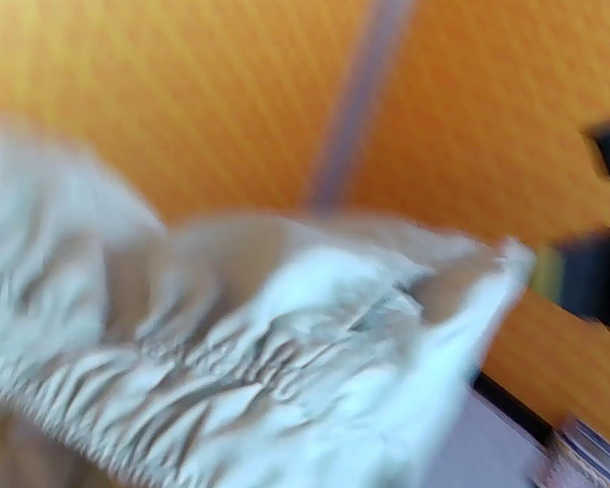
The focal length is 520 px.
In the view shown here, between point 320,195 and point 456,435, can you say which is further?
point 320,195

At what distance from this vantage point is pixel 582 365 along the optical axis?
0.686 meters

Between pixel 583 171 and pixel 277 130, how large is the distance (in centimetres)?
45.8

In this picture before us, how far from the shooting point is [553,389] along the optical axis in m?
0.725

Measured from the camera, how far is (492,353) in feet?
2.594

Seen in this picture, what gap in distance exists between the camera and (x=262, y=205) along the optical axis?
862 mm

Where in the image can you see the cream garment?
[202, 382]

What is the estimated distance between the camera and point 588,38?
0.589 meters

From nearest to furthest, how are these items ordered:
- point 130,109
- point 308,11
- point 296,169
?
point 130,109 → point 308,11 → point 296,169

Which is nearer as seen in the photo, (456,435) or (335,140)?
(456,435)

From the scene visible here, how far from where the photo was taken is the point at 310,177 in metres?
0.916

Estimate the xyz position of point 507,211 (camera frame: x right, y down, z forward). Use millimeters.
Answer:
(305, -53, 736)

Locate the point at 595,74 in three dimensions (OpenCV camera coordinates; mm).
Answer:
(400, -243, 597)

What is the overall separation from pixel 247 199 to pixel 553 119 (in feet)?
1.595

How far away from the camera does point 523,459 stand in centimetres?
63.7

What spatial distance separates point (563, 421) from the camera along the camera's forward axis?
71.5 cm

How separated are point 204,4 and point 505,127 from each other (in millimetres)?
453

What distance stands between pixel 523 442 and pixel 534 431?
0.159 feet
